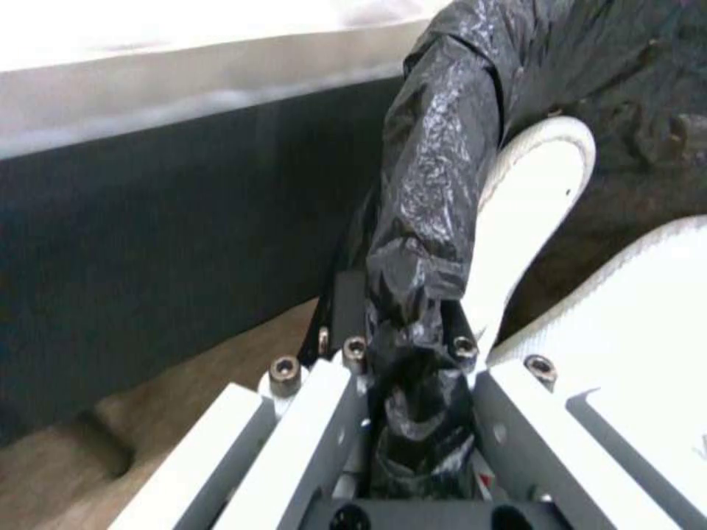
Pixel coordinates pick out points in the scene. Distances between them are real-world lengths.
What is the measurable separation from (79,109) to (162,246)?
87 mm

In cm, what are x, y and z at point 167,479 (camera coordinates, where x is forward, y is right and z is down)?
(6.5, -3.3, 2.9)

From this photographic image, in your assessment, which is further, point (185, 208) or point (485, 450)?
point (185, 208)

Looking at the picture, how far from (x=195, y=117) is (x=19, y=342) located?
0.556 feet

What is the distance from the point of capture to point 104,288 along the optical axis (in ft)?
0.84

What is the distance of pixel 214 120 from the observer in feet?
0.77

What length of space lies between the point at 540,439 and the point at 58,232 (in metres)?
0.27

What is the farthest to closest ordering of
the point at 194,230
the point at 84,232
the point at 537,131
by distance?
the point at 194,230 → the point at 84,232 → the point at 537,131

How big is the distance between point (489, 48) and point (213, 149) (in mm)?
182

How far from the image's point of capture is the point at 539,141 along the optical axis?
0.17m

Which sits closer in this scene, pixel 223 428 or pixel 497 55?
pixel 223 428

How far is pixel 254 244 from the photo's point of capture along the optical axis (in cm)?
30.4

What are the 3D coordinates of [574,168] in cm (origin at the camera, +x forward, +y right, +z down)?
(17.9, 11.1, -3.5)

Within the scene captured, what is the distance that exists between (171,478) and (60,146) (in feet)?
0.66

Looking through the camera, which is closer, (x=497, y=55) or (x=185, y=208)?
(x=497, y=55)

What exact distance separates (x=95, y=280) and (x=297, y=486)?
0.25 metres

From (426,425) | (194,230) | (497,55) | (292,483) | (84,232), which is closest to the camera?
(292,483)

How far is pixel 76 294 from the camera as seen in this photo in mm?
248

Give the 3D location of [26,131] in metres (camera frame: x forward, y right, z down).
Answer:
(0.186, -0.170, -0.051)

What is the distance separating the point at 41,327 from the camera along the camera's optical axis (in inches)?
9.70

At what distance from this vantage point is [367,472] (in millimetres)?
92

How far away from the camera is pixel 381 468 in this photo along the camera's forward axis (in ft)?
0.28

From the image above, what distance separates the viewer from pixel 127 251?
25.0 cm
